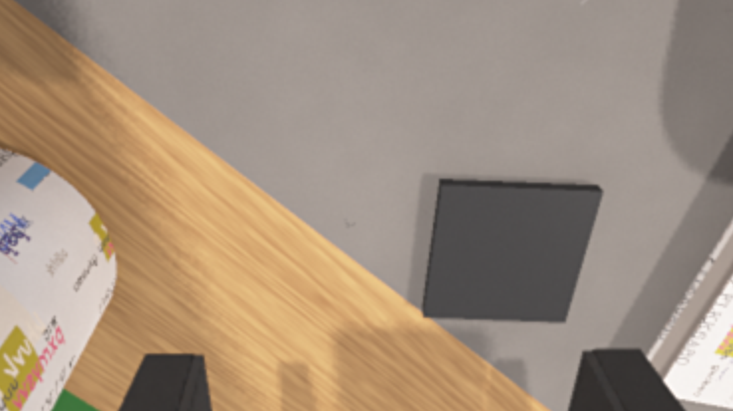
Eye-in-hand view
gripper advance to level with the tile: 9.3 centimeters
the tile offset left or right of the fingertips: 4.6 centimeters right
the spot at pixel 285,292 lateral position vs fingertips: 2.8 centimeters left
L/R offset from the fingertips to the spot at pixel 229,102: 4.1 centimeters left
approach-axis distance from fingertips to the spot at pixel 229,102: 9.9 centimeters
end effector to the spot at pixel 285,292 axial: 10.0 centimeters
